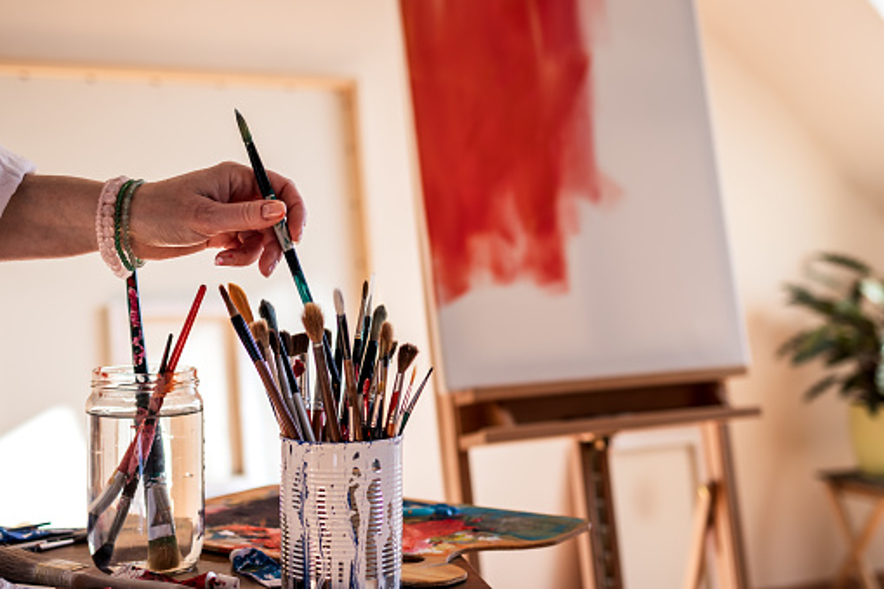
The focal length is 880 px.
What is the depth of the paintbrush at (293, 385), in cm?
68.3
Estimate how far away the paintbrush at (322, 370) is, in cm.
69.0
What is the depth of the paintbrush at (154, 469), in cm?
76.4
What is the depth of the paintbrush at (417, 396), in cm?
71.7
